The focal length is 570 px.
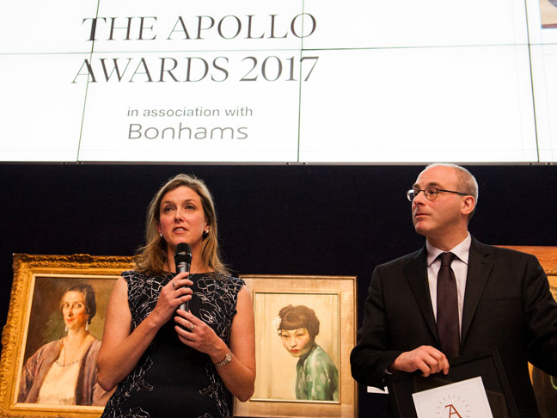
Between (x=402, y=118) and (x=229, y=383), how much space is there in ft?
5.99

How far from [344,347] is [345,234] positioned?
63 cm

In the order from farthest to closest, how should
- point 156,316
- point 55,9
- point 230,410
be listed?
point 55,9, point 230,410, point 156,316

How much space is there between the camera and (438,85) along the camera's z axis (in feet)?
10.4

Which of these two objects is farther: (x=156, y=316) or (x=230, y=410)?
(x=230, y=410)

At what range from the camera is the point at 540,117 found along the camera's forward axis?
306 cm

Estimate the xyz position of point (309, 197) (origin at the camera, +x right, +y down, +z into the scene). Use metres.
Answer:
(0.18, -0.07, 3.31)

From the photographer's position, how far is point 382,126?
10.3ft

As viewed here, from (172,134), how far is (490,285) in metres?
1.92

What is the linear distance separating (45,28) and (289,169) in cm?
175

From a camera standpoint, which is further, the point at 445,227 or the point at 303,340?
the point at 303,340

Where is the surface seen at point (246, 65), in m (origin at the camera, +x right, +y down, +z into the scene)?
(-0.19, -0.84, 3.34)

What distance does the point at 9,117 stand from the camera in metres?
3.36

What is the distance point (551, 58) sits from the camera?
3.17 m

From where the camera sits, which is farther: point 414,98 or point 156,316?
point 414,98

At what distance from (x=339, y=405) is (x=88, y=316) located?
57.0 inches

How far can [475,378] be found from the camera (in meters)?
1.77

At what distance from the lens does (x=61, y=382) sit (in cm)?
307

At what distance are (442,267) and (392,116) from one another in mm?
1205

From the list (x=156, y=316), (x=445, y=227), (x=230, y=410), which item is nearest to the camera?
(x=156, y=316)

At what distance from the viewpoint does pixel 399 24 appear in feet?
10.9

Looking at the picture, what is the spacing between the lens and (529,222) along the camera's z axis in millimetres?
3140

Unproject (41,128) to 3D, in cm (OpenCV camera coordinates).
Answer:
(-137, -47, 331)
